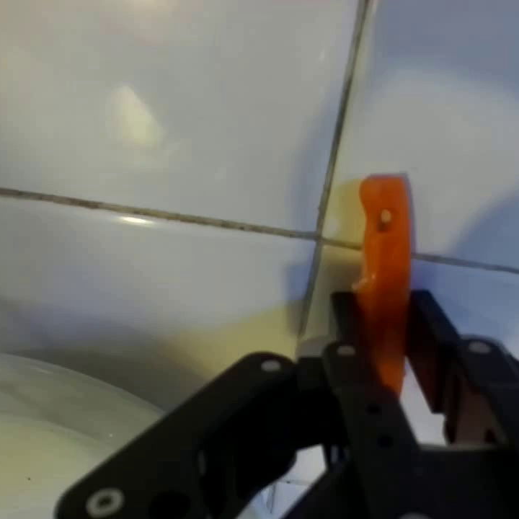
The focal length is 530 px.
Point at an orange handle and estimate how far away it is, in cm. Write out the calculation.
Location: (381, 289)
Opposite edges: (357, 282), (409, 285)
Size in the image = √((409 − 357)² + (285 − 282)²) = 52 px
Actual size ≈ 1.5 cm
Depth = focal length × actual size ÷ size in the image = 530 × 1.5 ÷ 52 = 15.3 cm
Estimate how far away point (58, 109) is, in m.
0.144
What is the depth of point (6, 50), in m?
0.138
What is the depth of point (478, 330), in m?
0.170
